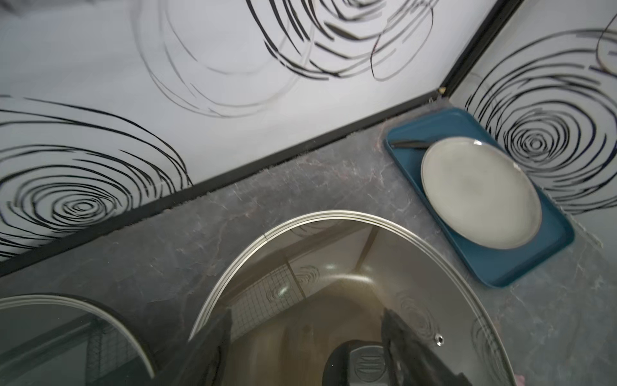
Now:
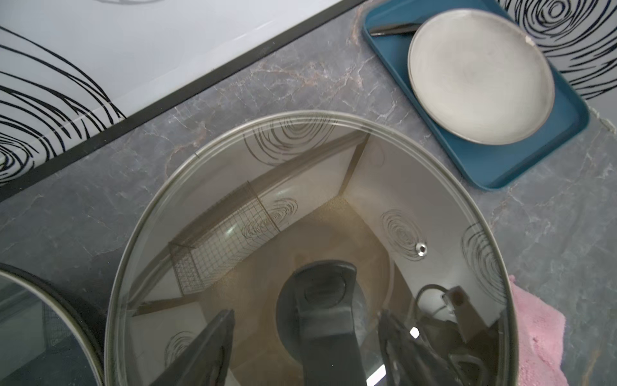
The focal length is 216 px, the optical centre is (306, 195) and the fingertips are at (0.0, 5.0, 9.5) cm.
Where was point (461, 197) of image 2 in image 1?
[467, 292]
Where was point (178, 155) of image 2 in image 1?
[232, 223]
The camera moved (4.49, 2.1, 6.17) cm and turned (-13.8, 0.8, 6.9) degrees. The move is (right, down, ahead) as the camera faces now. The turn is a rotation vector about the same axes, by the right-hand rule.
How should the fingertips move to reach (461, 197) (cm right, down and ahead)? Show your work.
Same point in image 1: (467, 292)
Lens distortion: small, but non-square pixels can throw off triangulation
Estimated depth ≈ 18.7 cm
Right of the camera = (x - centre x) × depth / focal length = (461 - 306) × 18.7 / 216 = 13.4 cm
Down from the camera = (y - centre y) × depth / focal length = (197 - 195) × 18.7 / 216 = 0.2 cm
Offset = (right, down, depth) - fingertips = (13.4, 0.2, 18.7) - (0.0, 5.0, 9.5) = (13.4, -4.8, 9.2) cm
Would closing now pinch that exact spot? no
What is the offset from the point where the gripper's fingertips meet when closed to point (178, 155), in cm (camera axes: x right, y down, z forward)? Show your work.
Same point in image 1: (232, 223)
Lens distortion: small
Corrected for the turn = (232, 223) rotated by (13.8, -0.8, -6.9) degrees = (230, 180)
Parallax in x = 230 - 178 = 52 px
Pixels from centre = 230 - 306 = -76 px
Depth = (focal length × move right - pixels from centre × move ahead) / parallax = (216 × 4.49 - (-76) × 6.17) / 52 = (969.84 - (-468.92)) / 52 = 1438.76 / 52 = 27.7 cm
Right of the camera ≈ -16.4 cm
Down from the camera ≈ -4.8 cm
Offset = (right, down, depth) - fingertips = (-16.4, -4.8, 27.7) - (0.0, 5.0, 9.5) = (-16.4, -9.8, 18.2) cm
Would closing now pinch that exact spot? no
